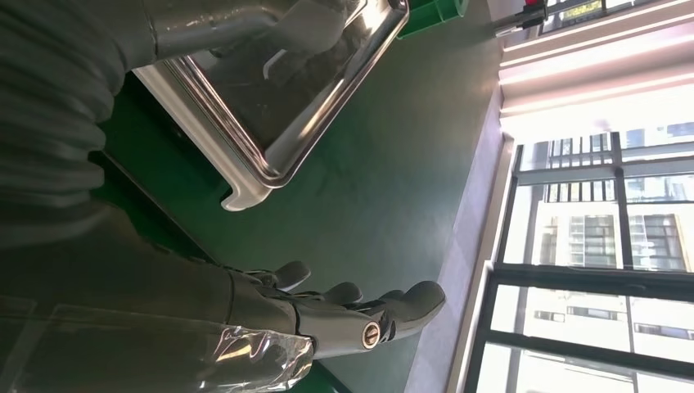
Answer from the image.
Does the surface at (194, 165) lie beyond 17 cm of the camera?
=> yes
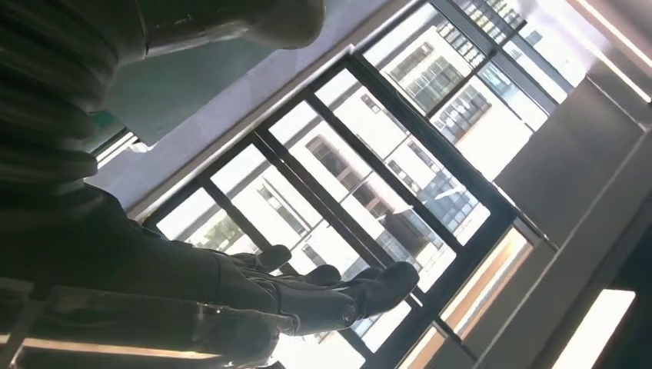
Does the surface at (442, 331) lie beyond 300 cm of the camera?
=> no
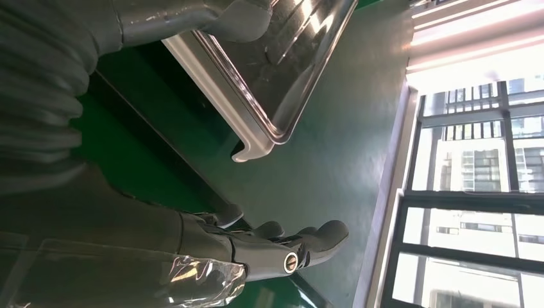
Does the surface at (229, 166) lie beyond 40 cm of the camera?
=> no
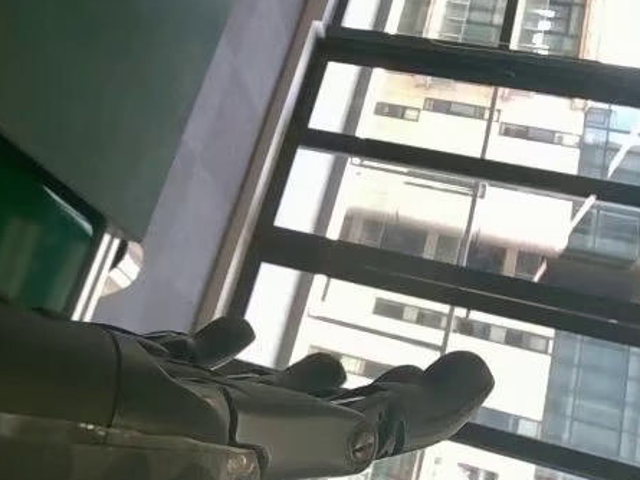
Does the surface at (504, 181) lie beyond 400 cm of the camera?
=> no
